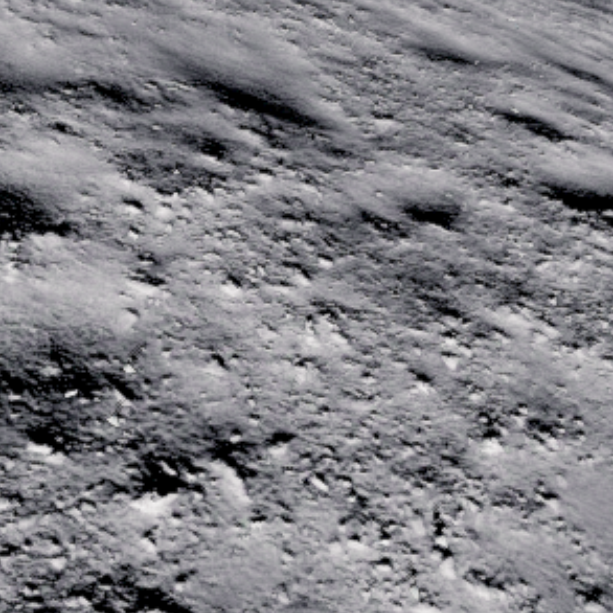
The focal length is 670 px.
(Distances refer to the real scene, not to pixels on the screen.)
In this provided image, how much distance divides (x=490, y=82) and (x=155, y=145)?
343 cm

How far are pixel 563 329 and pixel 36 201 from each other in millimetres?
2582

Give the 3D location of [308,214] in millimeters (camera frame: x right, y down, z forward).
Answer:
(8, -491, 3470)

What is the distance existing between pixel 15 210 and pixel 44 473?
4.30 feet

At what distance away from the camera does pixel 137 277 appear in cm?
277

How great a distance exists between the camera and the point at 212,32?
4850 millimetres

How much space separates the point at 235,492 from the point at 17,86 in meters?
2.65

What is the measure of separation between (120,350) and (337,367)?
33.8 inches

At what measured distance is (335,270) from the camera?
10.5 ft

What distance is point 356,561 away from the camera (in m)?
2.15

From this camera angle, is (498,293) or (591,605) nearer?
(591,605)

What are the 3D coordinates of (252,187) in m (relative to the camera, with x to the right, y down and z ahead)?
(-0.29, -0.64, 3.50)

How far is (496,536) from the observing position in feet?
7.78

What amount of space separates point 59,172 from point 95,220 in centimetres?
39

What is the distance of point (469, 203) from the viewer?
4.04 metres

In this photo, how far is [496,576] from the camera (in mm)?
2260

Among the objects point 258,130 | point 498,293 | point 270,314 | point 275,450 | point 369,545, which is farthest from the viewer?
point 258,130

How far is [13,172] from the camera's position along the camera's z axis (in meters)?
3.04

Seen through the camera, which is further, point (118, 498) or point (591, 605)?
point (591, 605)

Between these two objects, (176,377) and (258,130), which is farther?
(258,130)

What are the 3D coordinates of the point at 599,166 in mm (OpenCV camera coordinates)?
(2200, -1071, 5020)

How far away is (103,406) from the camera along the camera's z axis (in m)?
2.28

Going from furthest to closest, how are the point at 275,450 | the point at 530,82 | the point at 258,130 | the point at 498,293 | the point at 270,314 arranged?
1. the point at 530,82
2. the point at 258,130
3. the point at 498,293
4. the point at 270,314
5. the point at 275,450
